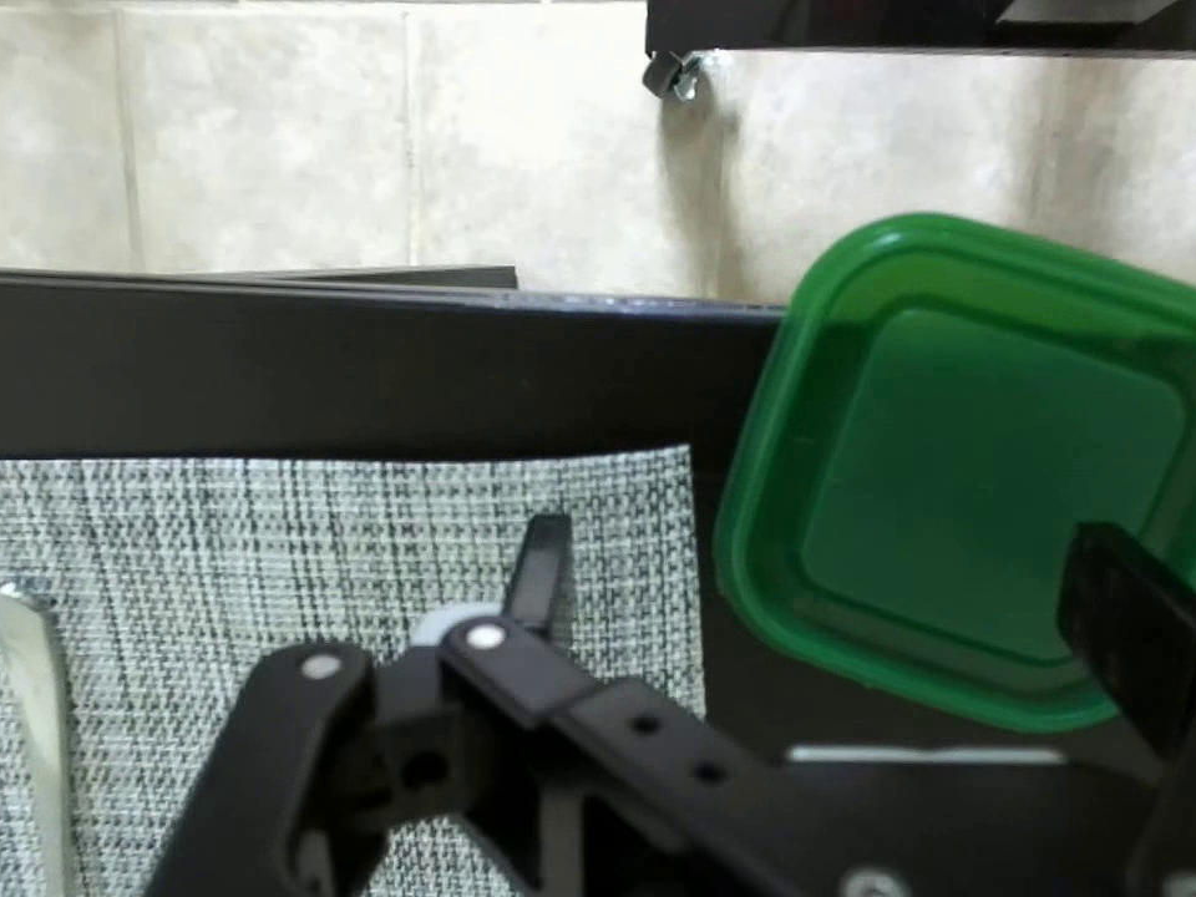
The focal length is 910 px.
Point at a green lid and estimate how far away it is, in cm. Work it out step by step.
Position in the image: (1013, 390)
Edge pixels: (917, 700), (1072, 249)
Apparent size = √((1072 - 917)² + (700 - 249)²) = 477 px
Physical size ≈ 8.9 cm
Distance = focal length × physical size / apparent size = 910 × 8.9 / 477 = 17.0 cm
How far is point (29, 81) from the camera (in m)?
0.956
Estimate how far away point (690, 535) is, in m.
0.183
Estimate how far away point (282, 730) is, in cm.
9.6
